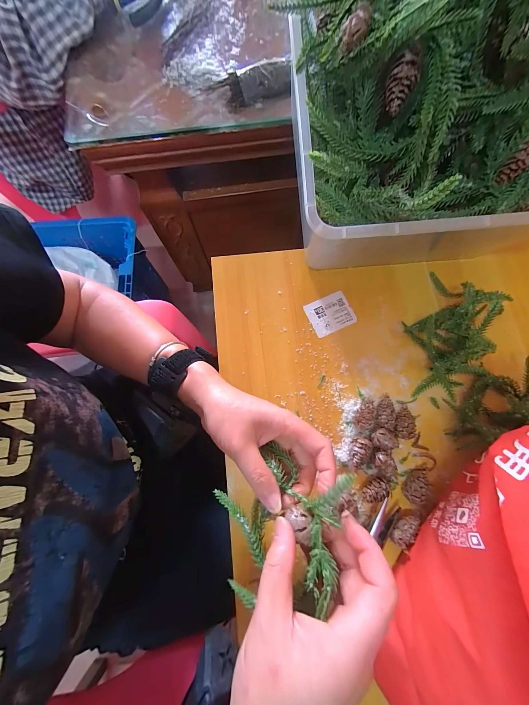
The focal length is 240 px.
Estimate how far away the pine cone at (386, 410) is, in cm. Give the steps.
Edge pixels: (387, 394), (384, 428)
Real size ≈ 3.9 cm
Apparent size = √((387 − 384)² + (428 − 394)²) = 34 px
Distance from the camera = focal length × real size ÷ apparent size = 240 × 3.9 ÷ 34 = 27.5 cm
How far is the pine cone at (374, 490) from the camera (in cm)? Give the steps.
Edge pixels: (361, 490), (389, 490)
Real size ≈ 3.1 cm
Apparent size = 389 − 361 = 28 px
Distance from the camera = focal length × real size ÷ apparent size = 240 × 3.1 ÷ 28 = 26.6 cm
